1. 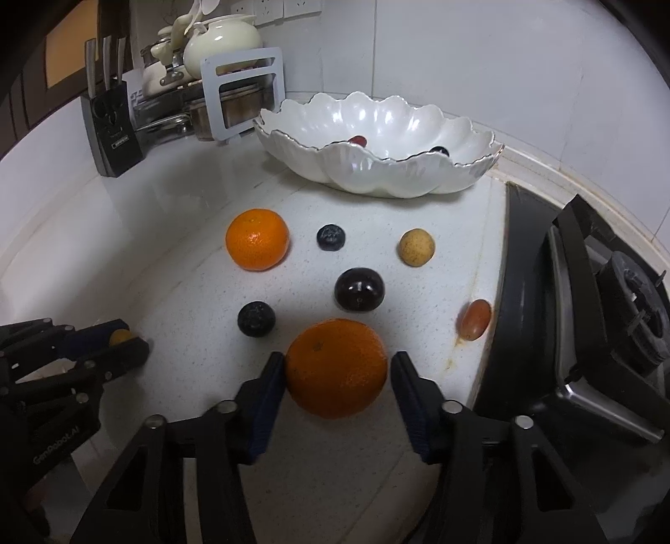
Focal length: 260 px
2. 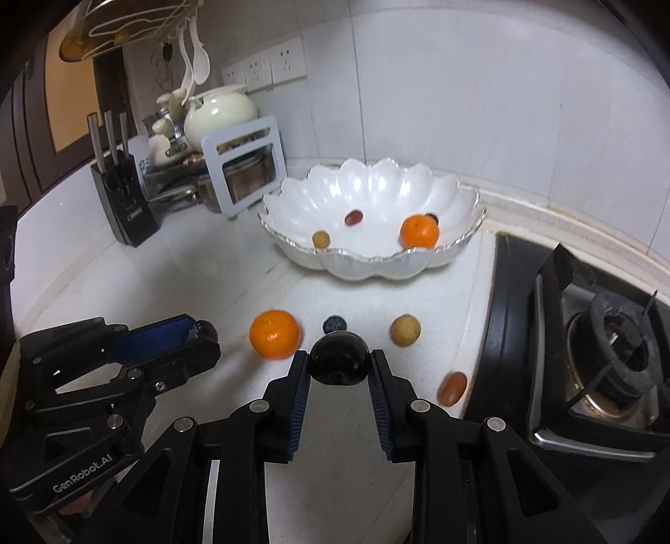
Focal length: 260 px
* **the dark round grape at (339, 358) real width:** 2.8 cm
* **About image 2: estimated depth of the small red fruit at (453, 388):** 16.9 cm
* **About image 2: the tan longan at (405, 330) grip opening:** 2.8 cm
